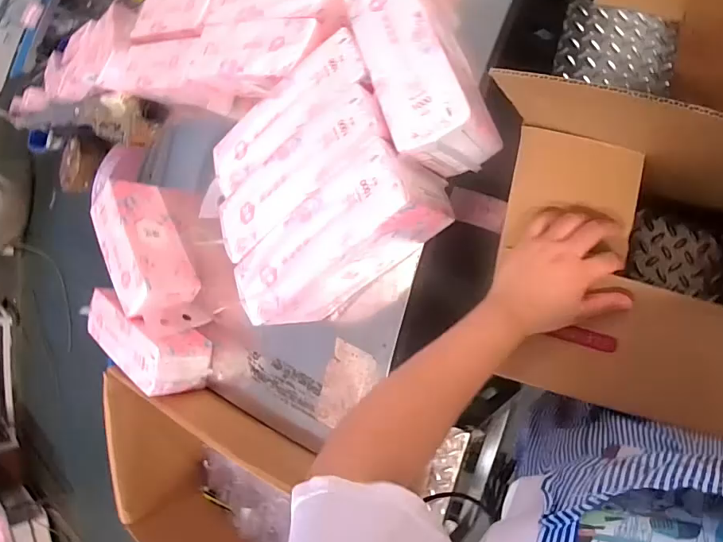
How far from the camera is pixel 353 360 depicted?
2.177ft

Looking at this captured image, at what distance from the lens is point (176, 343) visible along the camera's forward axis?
752 mm

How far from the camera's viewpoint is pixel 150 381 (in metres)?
0.715

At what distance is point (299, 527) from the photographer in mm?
298

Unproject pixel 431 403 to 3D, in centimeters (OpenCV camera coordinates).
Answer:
(5.1, 10.2, 36.6)

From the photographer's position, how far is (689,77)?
1.992ft

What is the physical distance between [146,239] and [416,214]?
523 millimetres

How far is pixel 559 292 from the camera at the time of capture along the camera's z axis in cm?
41.2

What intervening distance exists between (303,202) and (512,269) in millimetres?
250

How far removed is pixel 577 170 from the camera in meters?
0.449

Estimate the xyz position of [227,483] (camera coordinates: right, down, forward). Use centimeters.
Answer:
(-33.2, 45.6, 101.2)

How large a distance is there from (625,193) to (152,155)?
172.5 cm

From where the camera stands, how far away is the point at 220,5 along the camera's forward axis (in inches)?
26.98

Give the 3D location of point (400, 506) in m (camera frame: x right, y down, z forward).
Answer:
(0.019, 0.157, 0.304)

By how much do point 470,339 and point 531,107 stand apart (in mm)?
249

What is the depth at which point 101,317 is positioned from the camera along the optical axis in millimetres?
811
